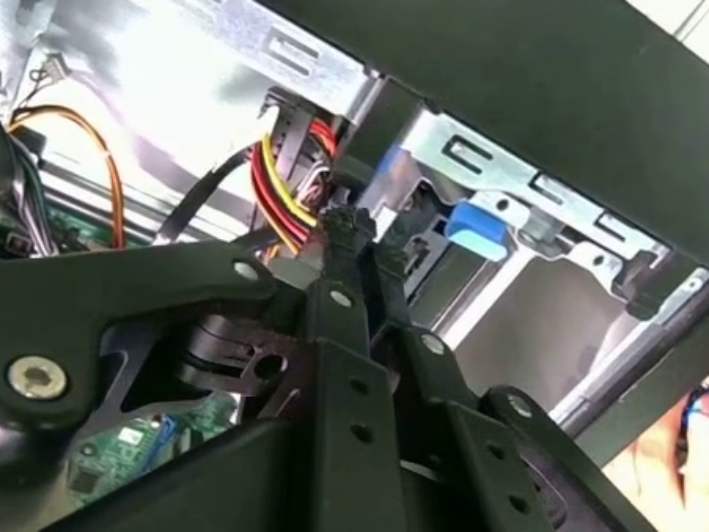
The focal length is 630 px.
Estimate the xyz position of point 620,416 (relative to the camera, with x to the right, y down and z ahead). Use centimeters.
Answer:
(8.0, 4.6, 19.3)

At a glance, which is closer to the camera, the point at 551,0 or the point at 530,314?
the point at 551,0

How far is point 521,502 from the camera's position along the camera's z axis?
85 mm

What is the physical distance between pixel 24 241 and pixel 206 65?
0.124 metres

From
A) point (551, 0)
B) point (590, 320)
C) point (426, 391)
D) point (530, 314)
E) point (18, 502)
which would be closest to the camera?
point (18, 502)

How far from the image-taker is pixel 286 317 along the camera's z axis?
0.115 meters

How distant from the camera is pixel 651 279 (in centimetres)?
17.5

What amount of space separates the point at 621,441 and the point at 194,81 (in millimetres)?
233

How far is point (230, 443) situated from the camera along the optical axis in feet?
0.256

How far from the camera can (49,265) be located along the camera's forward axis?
85 mm

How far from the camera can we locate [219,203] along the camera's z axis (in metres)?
0.325

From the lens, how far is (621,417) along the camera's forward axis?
0.633 feet

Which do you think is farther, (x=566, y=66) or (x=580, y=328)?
(x=580, y=328)

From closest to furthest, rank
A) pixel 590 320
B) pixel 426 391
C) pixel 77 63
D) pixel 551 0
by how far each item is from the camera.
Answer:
pixel 426 391 → pixel 551 0 → pixel 590 320 → pixel 77 63

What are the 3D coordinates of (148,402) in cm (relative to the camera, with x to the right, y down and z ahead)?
(-3.6, 2.3, 10.4)

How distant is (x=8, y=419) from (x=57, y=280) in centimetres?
2.6

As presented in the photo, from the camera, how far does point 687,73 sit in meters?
0.142

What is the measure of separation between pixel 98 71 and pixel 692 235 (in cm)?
25.0

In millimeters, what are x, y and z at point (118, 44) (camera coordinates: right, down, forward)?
(-107, -100, 280)

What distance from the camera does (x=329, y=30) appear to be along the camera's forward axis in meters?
0.127

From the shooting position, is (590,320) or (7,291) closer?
(7,291)

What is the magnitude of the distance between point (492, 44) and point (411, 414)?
0.077 metres

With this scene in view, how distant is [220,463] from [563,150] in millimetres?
109
